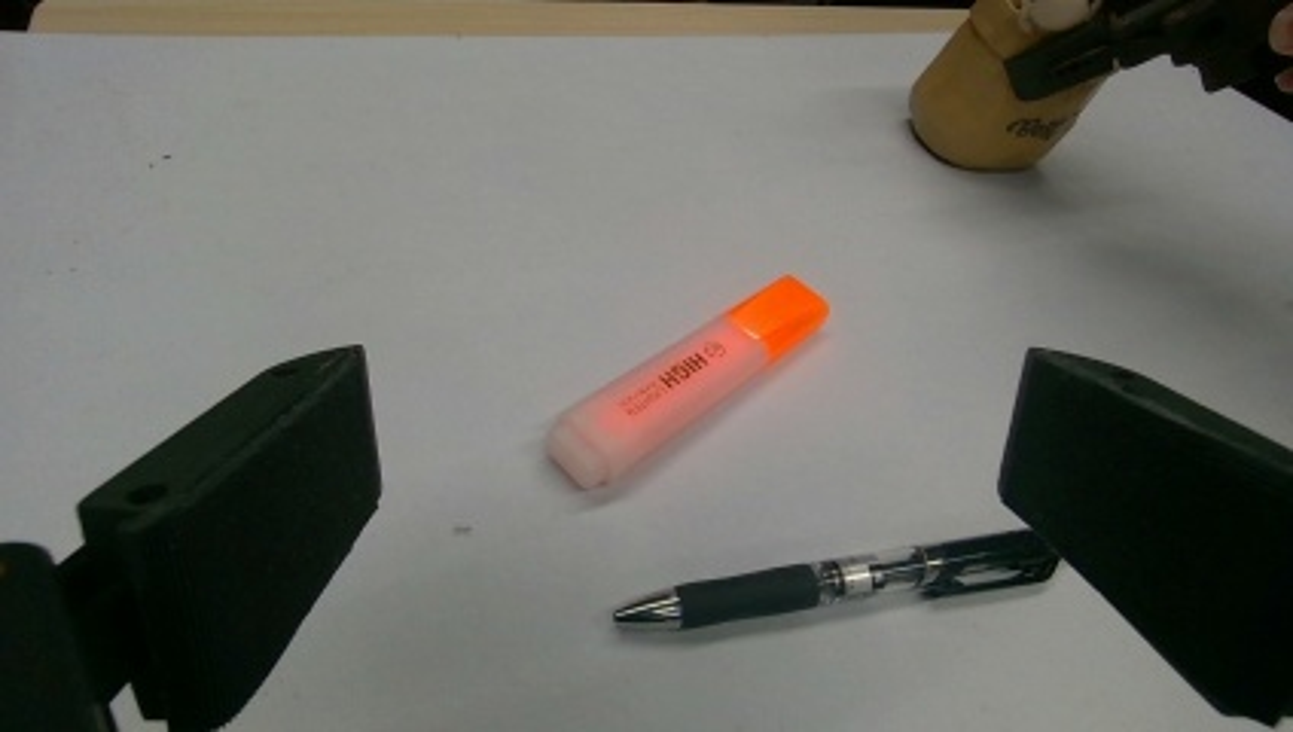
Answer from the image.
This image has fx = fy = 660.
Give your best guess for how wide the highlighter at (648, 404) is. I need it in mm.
roughly 23 mm

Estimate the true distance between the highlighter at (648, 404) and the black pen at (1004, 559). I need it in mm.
roughly 116 mm

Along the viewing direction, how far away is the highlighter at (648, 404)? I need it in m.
roughly 0.197 m

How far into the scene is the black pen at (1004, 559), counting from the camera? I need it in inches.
roughly 7.7 in

